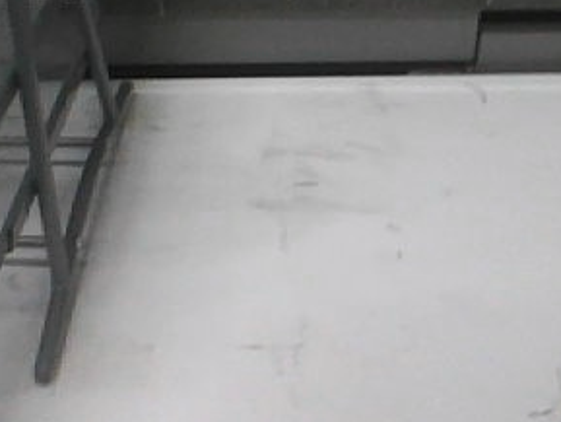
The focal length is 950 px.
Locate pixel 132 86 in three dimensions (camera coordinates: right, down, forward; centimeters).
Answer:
(-10.9, -9.2, 69.9)

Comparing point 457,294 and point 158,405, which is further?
point 457,294

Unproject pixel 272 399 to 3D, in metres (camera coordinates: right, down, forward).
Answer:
(-0.004, 0.093, 0.473)

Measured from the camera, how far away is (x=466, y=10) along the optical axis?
26.24 inches

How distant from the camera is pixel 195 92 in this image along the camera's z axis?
27.26 inches

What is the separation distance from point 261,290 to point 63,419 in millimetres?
131

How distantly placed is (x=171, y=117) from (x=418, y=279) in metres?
0.226

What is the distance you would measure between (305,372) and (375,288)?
0.239 ft

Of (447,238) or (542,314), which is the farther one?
(447,238)

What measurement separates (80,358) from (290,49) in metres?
0.301

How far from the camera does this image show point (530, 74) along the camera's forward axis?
704 millimetres

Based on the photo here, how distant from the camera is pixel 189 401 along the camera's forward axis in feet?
1.549

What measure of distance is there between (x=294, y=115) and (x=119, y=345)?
0.773 feet

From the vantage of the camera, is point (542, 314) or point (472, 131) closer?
point (542, 314)

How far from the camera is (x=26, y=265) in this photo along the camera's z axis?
55.0cm

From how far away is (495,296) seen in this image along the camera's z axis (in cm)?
52.7

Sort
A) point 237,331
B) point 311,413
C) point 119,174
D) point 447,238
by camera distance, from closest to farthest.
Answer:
point 311,413 < point 237,331 < point 447,238 < point 119,174

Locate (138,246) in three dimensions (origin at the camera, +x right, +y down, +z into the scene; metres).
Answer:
(-0.084, 0.021, 0.564)

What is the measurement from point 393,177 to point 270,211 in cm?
8.4

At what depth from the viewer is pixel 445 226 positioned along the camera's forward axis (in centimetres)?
57.4

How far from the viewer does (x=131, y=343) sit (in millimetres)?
503

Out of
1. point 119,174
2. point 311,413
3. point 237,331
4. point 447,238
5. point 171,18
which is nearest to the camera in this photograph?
point 311,413

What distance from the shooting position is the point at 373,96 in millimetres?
687
